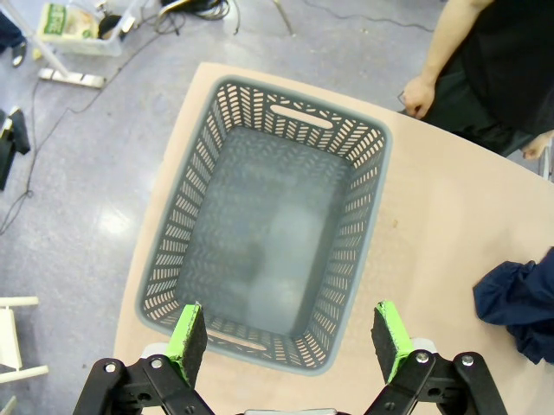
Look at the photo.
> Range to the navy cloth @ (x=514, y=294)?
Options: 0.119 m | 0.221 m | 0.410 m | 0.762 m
0.410 m
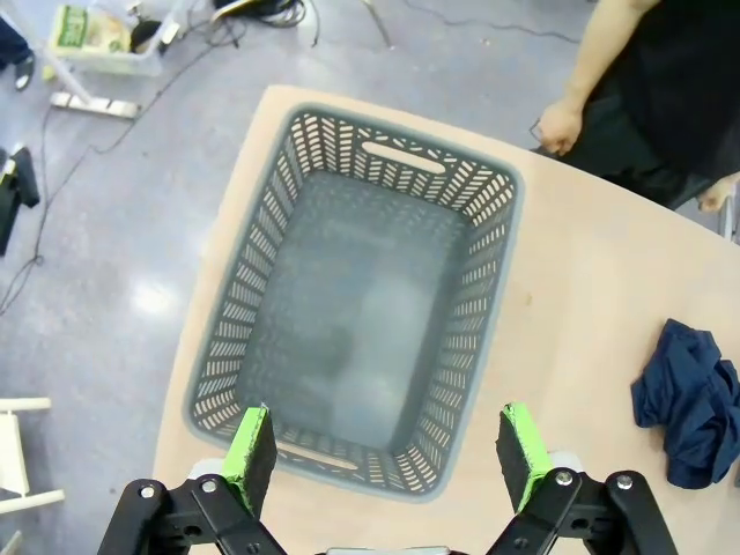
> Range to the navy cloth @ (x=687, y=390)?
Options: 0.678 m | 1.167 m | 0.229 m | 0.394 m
0.394 m
